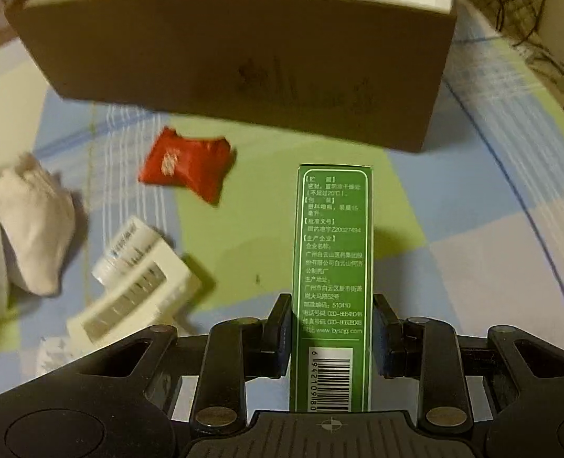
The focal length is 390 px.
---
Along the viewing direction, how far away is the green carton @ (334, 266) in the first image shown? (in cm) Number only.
12.3
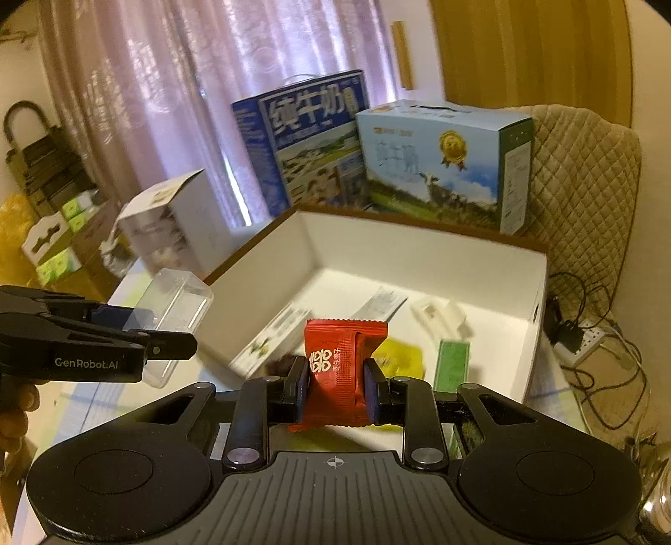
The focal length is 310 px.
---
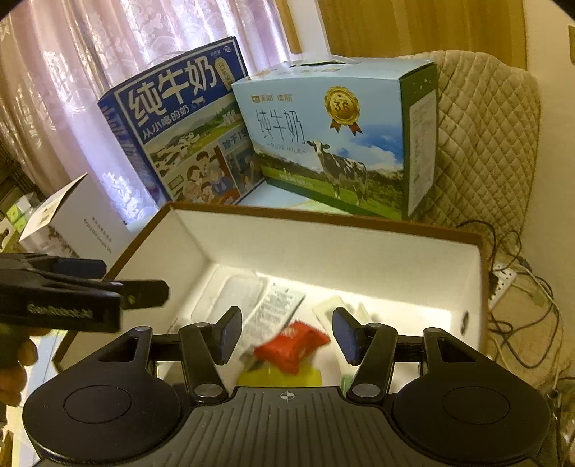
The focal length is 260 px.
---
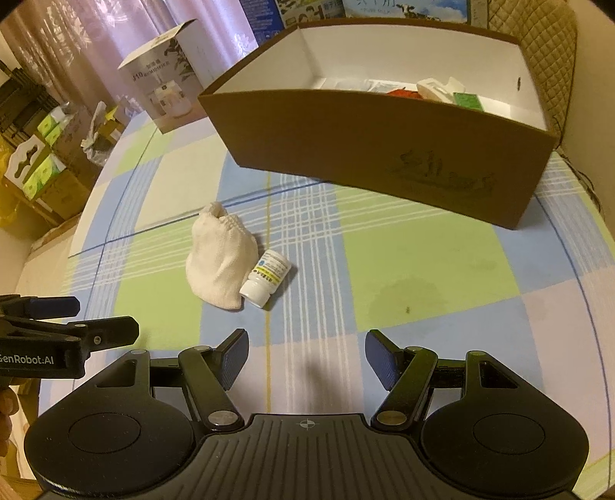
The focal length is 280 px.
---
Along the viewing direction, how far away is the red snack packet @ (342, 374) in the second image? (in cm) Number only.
13.1
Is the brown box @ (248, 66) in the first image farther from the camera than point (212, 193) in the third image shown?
Nope.
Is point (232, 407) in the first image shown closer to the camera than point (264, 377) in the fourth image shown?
Yep.
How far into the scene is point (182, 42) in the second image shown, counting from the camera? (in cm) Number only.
93.3
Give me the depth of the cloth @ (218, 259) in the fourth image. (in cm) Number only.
24.7
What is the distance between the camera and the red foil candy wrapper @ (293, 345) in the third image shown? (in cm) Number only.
24.1
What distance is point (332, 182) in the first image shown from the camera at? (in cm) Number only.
13.2
